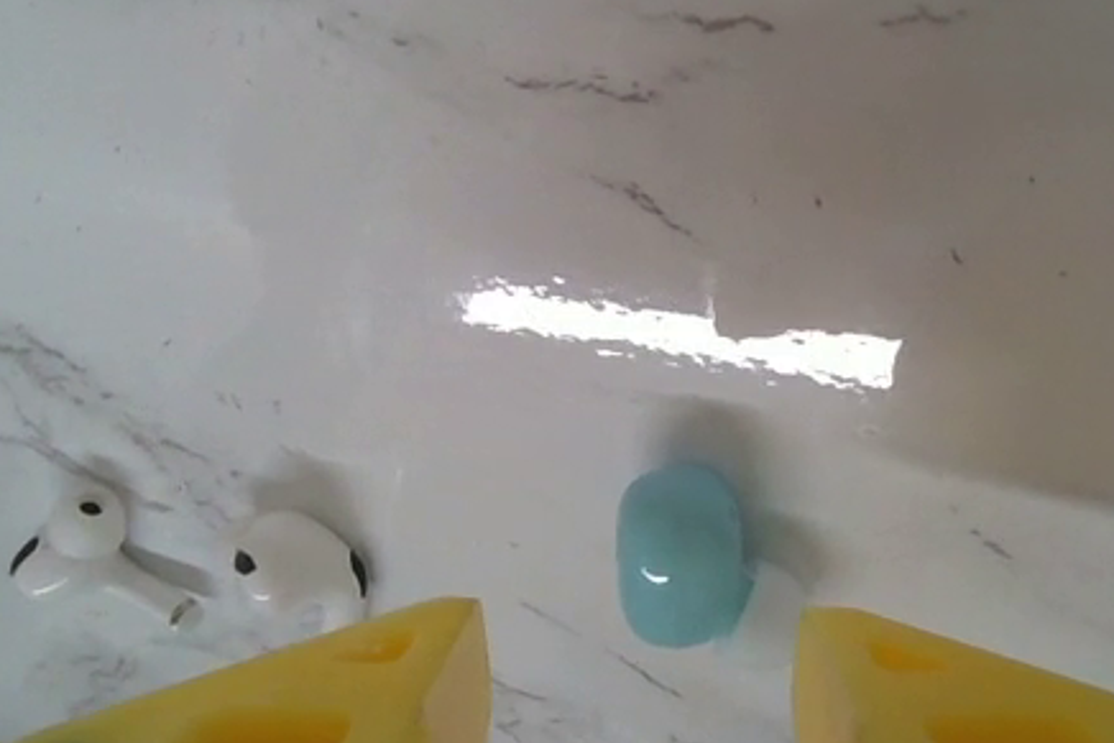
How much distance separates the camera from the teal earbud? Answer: 4.2 inches
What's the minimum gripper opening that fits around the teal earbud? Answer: 0.6 inches
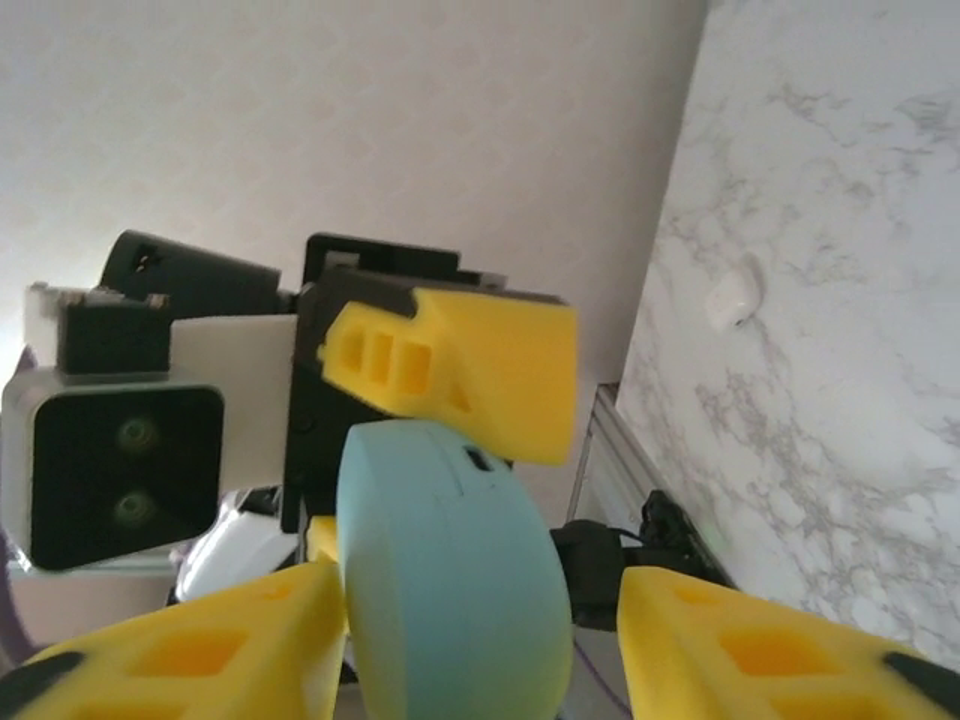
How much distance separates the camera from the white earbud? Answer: 19.3 inches
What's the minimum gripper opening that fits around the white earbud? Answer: 2.3 inches
